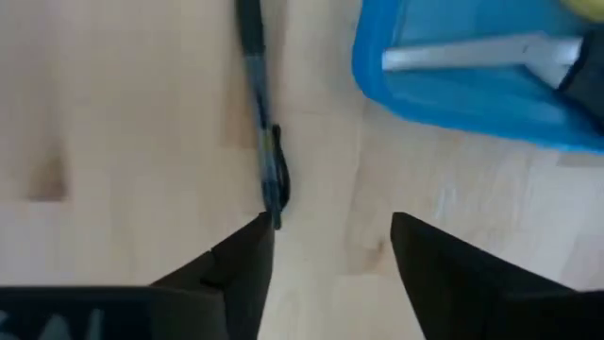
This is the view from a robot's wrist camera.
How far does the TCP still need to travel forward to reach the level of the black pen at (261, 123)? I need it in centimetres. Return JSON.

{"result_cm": 5.0}

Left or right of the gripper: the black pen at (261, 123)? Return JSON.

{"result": "left"}

